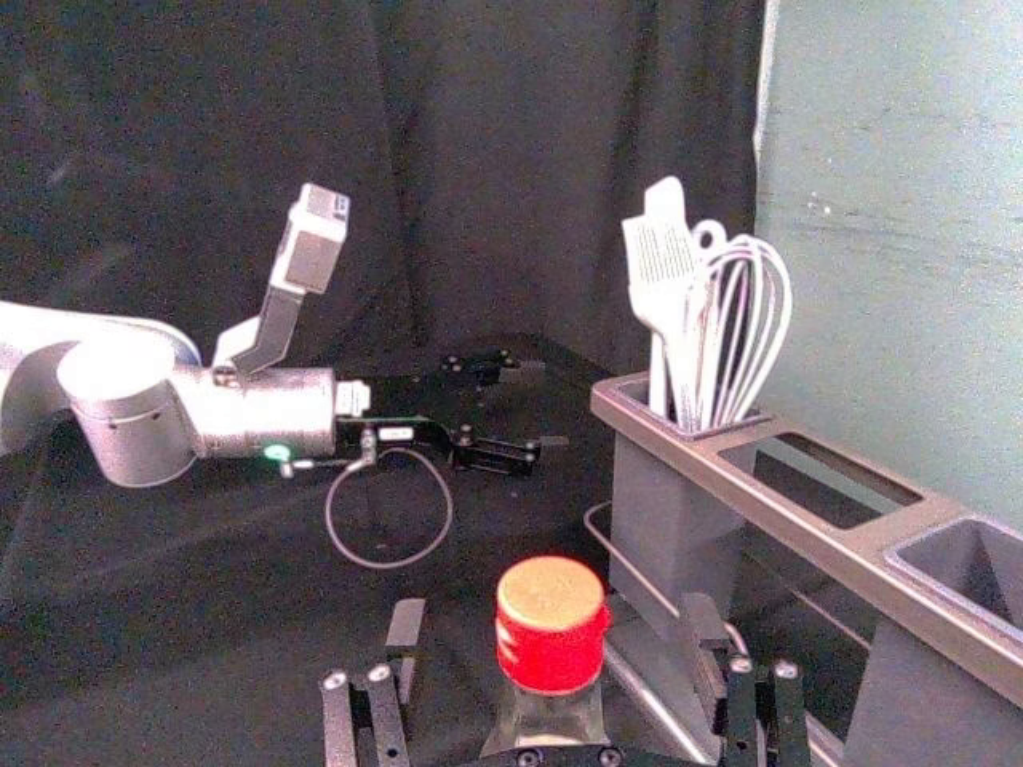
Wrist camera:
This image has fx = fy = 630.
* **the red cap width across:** 3.0 cm
